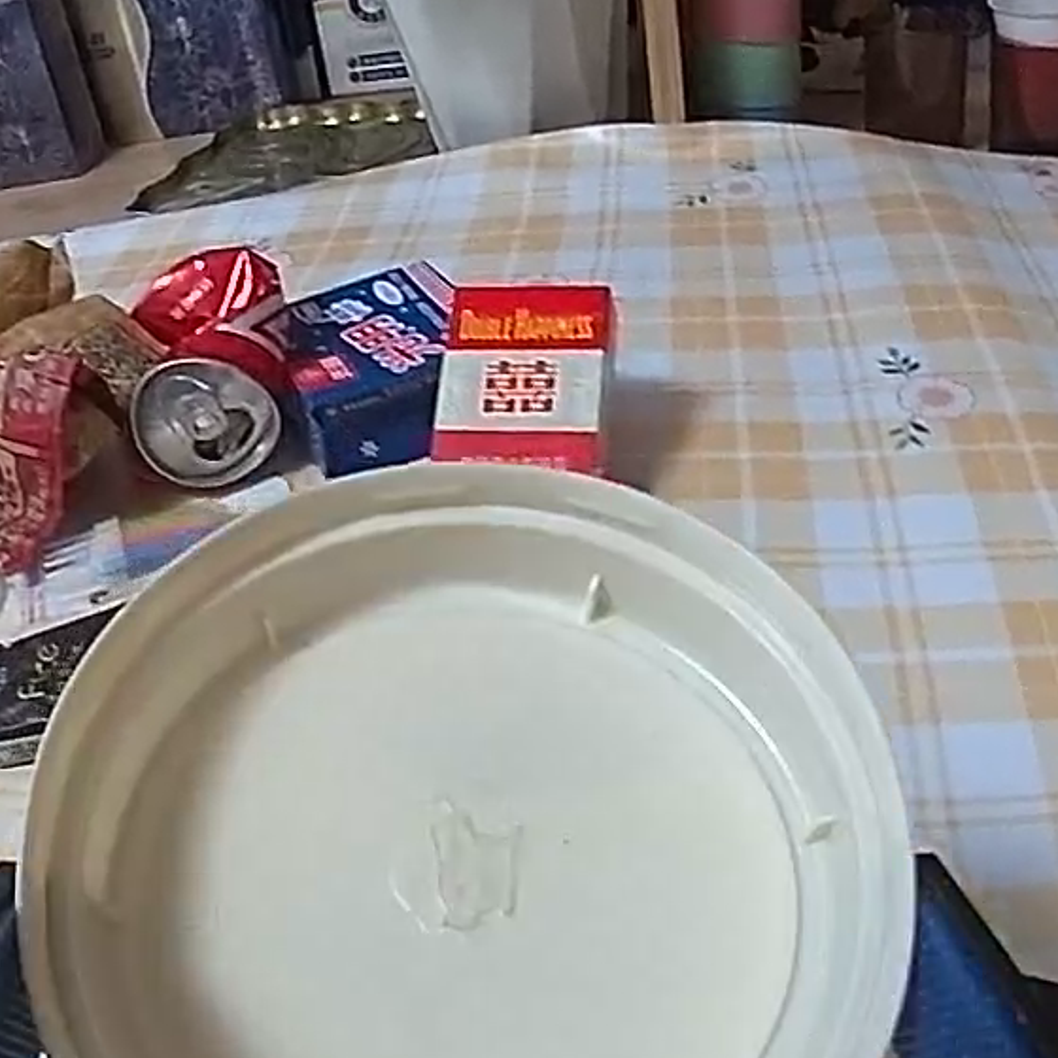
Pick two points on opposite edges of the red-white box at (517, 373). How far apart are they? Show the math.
True span ≈ 5.6 cm
Edges: (443, 367), (607, 381)
Apparent span = √((607 − 443)² + (381 − 367)²) = 165 px
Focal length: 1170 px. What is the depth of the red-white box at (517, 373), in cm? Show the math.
Distance from the camera = focal length × true span / apparent span = 1170 × 5.6 / 165 = 39.7 cm
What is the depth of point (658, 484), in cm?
40.5
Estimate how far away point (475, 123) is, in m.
0.69
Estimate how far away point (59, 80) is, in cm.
84.7
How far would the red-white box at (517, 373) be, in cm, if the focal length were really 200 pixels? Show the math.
Distance from the camera = focal length × true span / apparent span = 200 × 5.6 / 165 = 6.8 cm
